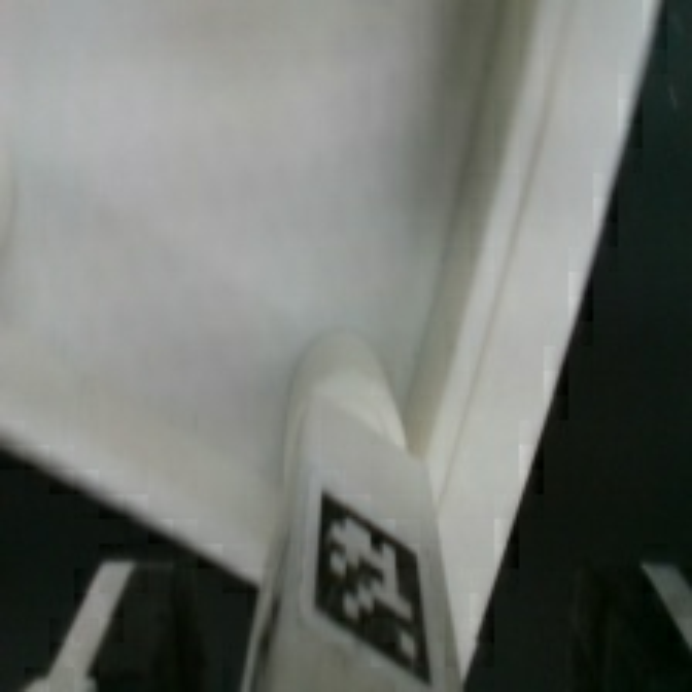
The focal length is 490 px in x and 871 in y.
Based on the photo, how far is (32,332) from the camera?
143 millimetres

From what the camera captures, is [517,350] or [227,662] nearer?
[517,350]

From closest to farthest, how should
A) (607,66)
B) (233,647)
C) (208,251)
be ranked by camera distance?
(607,66), (208,251), (233,647)

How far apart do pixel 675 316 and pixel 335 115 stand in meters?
0.121

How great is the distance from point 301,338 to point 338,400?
0.031 metres

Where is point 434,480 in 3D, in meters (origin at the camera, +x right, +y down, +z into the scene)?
(0.023, 0.022, 0.134)

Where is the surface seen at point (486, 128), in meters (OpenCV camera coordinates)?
(0.039, -0.034, 0.141)

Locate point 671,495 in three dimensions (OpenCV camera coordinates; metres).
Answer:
(0.115, 0.031, 0.176)

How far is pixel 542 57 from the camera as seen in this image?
0.122 m

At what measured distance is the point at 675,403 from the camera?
0.559ft

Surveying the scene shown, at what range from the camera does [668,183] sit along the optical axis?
0.520ft

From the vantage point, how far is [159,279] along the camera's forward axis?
144 millimetres

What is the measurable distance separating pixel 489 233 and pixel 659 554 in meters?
0.110

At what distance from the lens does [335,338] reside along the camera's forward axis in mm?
150

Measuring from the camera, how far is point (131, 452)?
0.131 meters

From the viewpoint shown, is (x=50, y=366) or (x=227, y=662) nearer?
(x=50, y=366)

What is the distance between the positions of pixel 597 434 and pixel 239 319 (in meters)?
0.122

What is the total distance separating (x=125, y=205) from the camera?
14.0 cm

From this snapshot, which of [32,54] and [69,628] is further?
[69,628]

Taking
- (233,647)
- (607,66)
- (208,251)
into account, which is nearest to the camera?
(607,66)

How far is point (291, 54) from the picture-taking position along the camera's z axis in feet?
0.459
